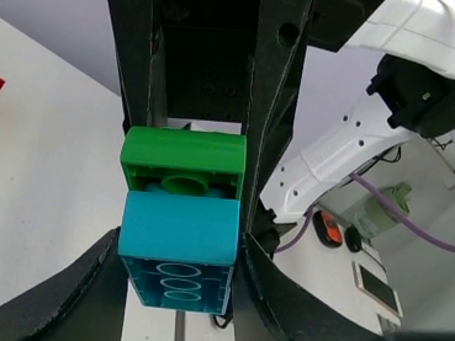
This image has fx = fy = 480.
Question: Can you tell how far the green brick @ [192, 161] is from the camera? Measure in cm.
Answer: 12.2 cm

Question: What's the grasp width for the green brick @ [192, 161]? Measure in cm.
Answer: 1.8 cm

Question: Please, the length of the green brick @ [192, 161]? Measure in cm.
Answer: 3.1 cm

